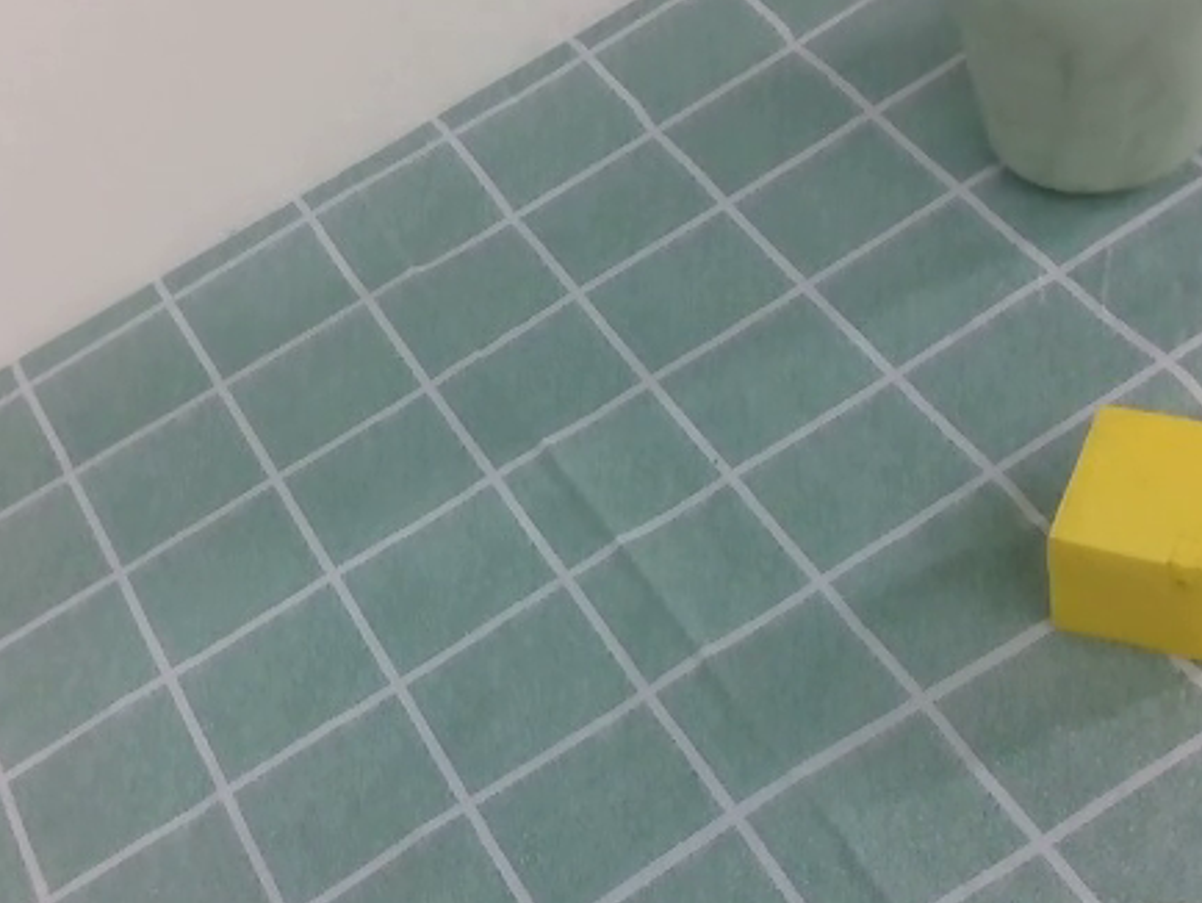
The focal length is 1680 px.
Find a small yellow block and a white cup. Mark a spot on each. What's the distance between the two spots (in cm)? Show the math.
Small yellow block: at (1159, 524), depth ≈ 34.3 cm
White cup: at (1103, 40), depth ≈ 40.1 cm
Difference in the image plane ≈ 11.8 cm
Depth difference = 40.1 − 34.3 = 5.8 cm
Distance = √(difference in the image plane² + depth difference²) = √(11.8² + 5.8²) = 13.1 cm
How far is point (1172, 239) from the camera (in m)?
0.433
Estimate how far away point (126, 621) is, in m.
0.452
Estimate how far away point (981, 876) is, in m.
0.351
